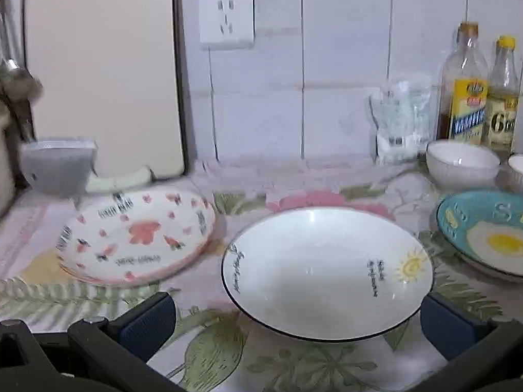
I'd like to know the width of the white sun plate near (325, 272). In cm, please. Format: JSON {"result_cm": 19.9}
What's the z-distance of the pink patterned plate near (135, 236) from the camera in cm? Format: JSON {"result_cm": 44.9}
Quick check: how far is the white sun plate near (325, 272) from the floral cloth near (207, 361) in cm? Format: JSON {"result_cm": 15.3}
